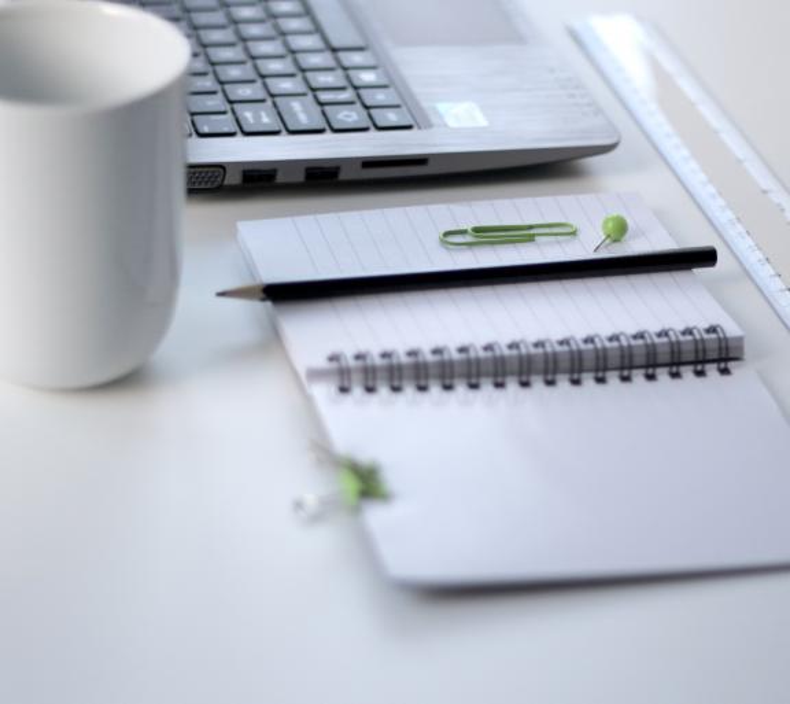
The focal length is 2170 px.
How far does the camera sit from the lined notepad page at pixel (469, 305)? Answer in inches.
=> 29.1 in
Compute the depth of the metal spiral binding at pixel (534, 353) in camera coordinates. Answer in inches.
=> 28.2 in
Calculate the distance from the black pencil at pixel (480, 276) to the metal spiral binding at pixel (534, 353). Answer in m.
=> 0.043 m
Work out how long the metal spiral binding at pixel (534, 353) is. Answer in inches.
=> 5.1 in
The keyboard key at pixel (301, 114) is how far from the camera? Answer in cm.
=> 81.2 cm
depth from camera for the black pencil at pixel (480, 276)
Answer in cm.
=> 74.4 cm
